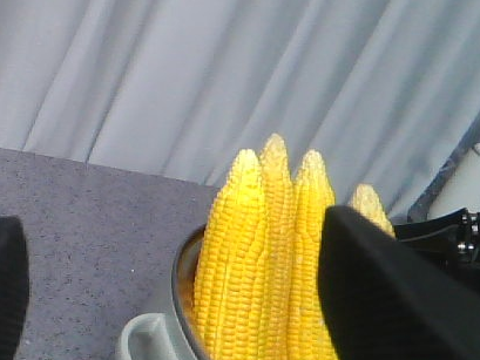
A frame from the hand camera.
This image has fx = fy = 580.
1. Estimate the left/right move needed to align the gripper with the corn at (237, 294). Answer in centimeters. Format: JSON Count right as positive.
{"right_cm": 4.2}
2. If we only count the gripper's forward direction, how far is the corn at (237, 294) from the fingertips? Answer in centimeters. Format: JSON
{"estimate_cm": 18.3}
